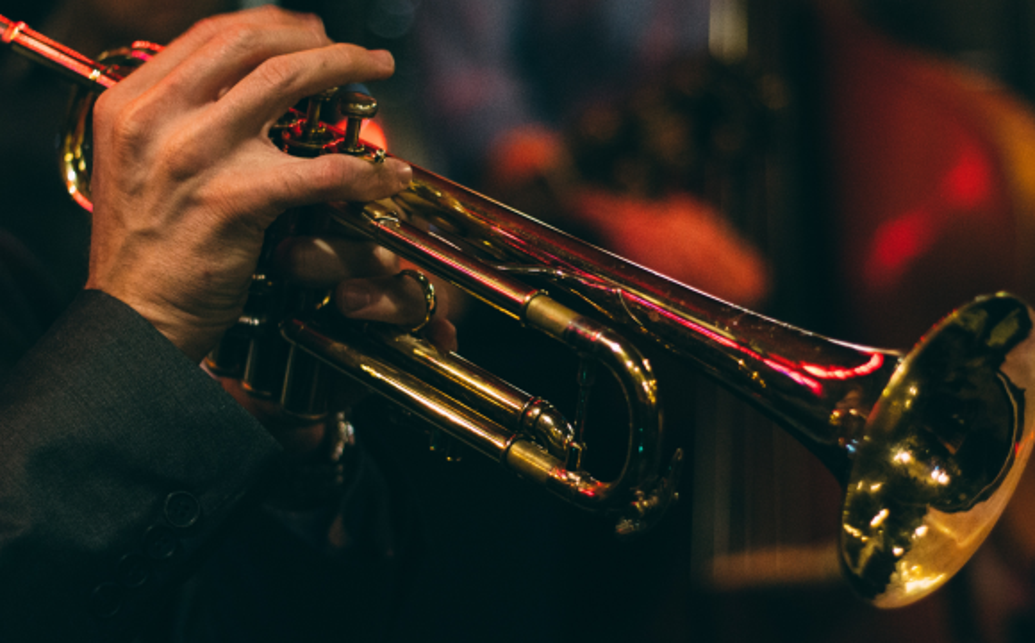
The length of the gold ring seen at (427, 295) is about 0.9 inches.
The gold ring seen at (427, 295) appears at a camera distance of 13.8 inches.
